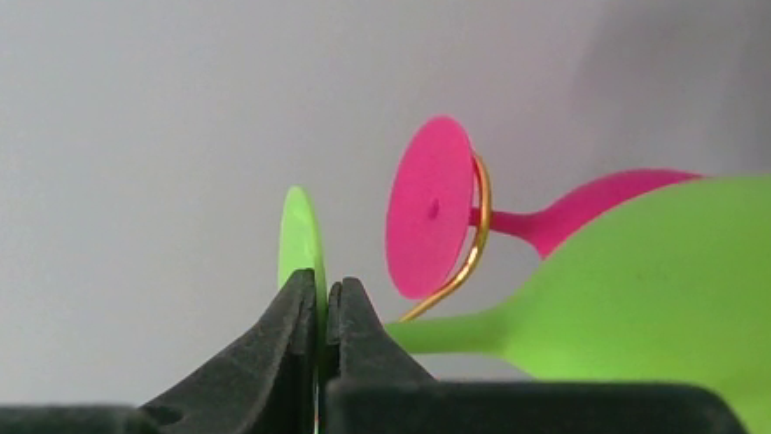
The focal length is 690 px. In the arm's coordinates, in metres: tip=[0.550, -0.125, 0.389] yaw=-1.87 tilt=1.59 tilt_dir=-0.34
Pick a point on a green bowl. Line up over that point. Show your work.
Green bowl: at (728, 300)
Spot straight below the gripper: (553, 341)
Offset right in the image ≈ 0.028 m
Offset up in the image ≈ 0.002 m
Image right, in the arm's axes = (cos(yaw), sin(yaw)) = (cos(-1.87), sin(-1.87)) = (-0.295, -0.956)
Image up, in the arm's axes = (-sin(yaw), cos(yaw)) = (0.956, -0.295)
Move = offset right × image right + offset up × image up = 0.028 × (-0.295, -0.956) + 0.002 × (0.956, -0.295) = (-0.006, -0.027) m
New position = tip + move = (0.550, -0.125) + (-0.006, -0.027) = (0.544, -0.152) m
Length of the move = √((-0.006)² + (-0.027)²) = 0.028 m
Lined up already (within 0.02 m)? 0.028 ≥ 0.02, so no
